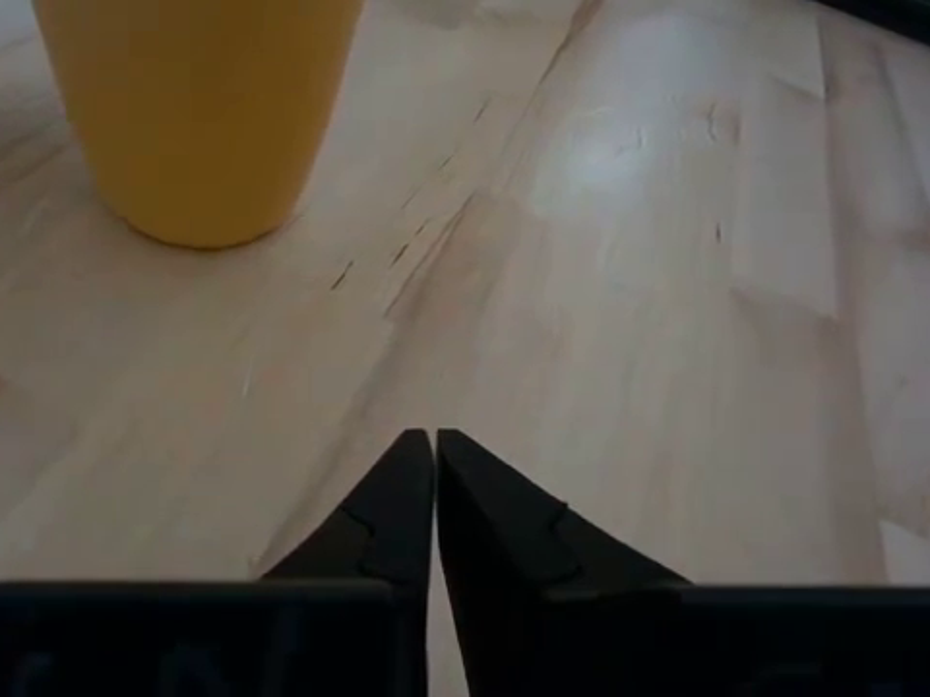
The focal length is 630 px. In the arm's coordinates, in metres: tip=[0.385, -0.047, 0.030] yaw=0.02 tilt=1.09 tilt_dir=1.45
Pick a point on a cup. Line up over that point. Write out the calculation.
Cup: at (202, 107)
Going straight down, the gripper lands at: (386, 547)
Error right in the image ≈ -0.055 m
Error up in the image ≈ 0.071 m
Image right, in the arm's axes = (cos(yaw), sin(yaw)) = (cos(0.02), sin(0.02)) = (1.000, 0.020)
Image up, in the arm's axes = (-sin(yaw), cos(yaw)) = (-0.020, 1.000)
Move = error right * image right + error up * image up = -0.055 * (1.000, 0.020) + 0.071 * (-0.020, 1.000) = (-0.056, 0.070) m
Target = tip + move = (0.385, -0.047) + (-0.056, 0.070) = (0.329, 0.023) m
Length of the move = sqrt((-0.056)^2 + 0.070^2) = 0.090 m
Lined up before moving (within 0.02 m)? 0.090 >= 0.02, so no
